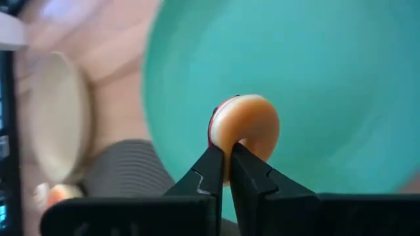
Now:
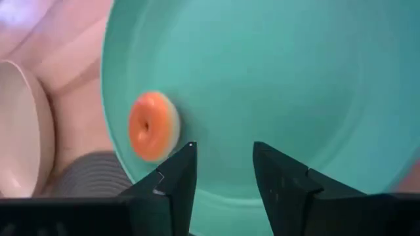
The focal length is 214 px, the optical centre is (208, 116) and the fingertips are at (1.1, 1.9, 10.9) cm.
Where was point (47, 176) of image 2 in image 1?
[84, 157]
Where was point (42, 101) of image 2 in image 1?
[84, 90]
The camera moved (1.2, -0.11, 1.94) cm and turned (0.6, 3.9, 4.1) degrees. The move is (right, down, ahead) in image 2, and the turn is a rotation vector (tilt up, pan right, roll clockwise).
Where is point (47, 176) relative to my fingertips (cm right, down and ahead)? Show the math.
In image 1: (84, 157)
Lens distortion: small
Without the rotation = (84, 157) rotated by (-0.6, -3.9, -4.1) degrees = (67, 171)
Parallax in x = 67 − 47 = 20 px
Pixels from centre = 67 − 208 = -141 px
Depth = (focal length × move right − pixels from centre × move ahead) / parallax = (214 × 1.2 − (-141) × 1.94) / 20 = (256.8 − (-273.54)) / 20 = 530.34 / 20 = 26.5 cm
Right of the camera ≈ -20.2 cm
Down from the camera ≈ 7.6 cm
From the fingertips = (right, down, depth) − fingertips = (-20.2, 7.6, 26.5) − (1.1, 1.9, 10.9) = (-21.3, 5.7, 15.6) cm
Between the fingers? no
